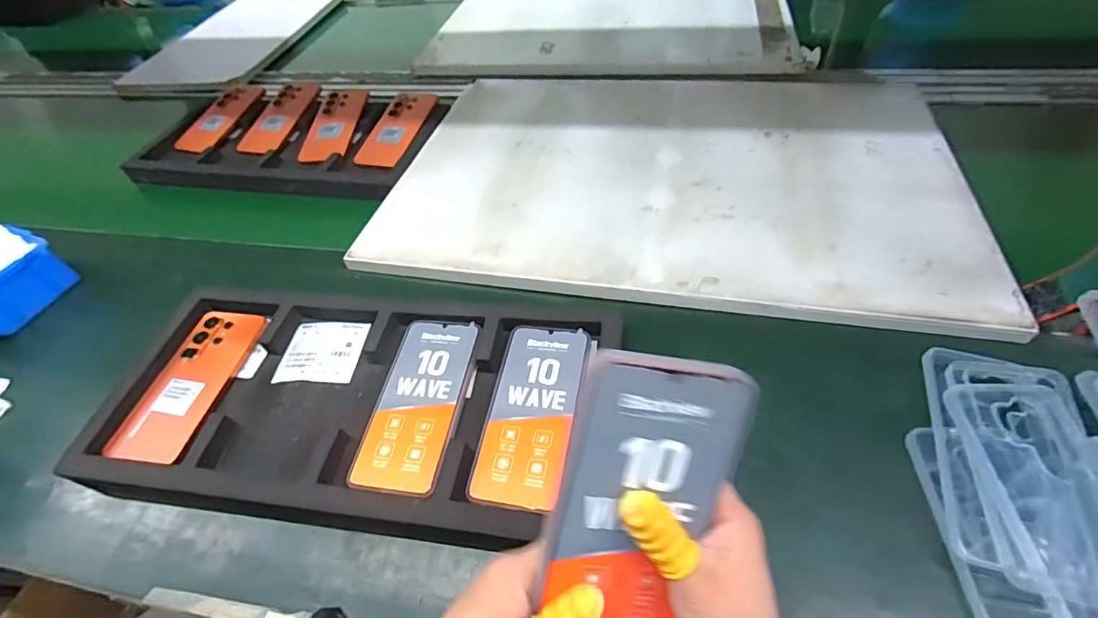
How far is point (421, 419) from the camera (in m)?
0.45
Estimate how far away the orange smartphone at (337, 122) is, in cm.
80.6
